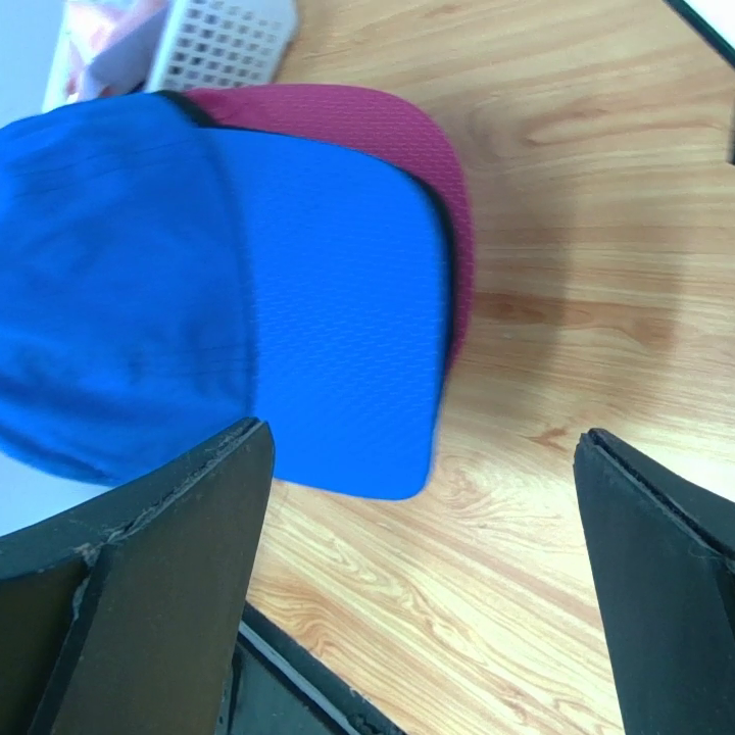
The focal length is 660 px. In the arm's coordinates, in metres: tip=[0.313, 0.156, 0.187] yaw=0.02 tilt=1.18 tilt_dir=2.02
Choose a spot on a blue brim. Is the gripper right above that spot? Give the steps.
Blue brim: at (343, 306)
Where the gripper would land: (728, 438)
Gap right in the picture: about -0.084 m
Gap up in the picture: about 0.050 m
Picture right, in the arm's axes = (cos(yaw), sin(yaw)) = (cos(0.02), sin(0.02)) = (1.000, 0.020)
Picture up, in the arm's axes = (-sin(yaw), cos(yaw)) = (-0.020, 1.000)
Move = gap right * picture right + gap up * picture up = -0.084 * (1.000, 0.020) + 0.050 * (-0.020, 1.000) = (-0.085, 0.048) m
Target = tip + move = (0.313, 0.156) + (-0.085, 0.048) = (0.228, 0.204) m
Length of the move = sqrt((-0.085)^2 + 0.048^2) = 0.098 m
Lined up (within 0.02 m)? 0.098 >= 0.02, so no
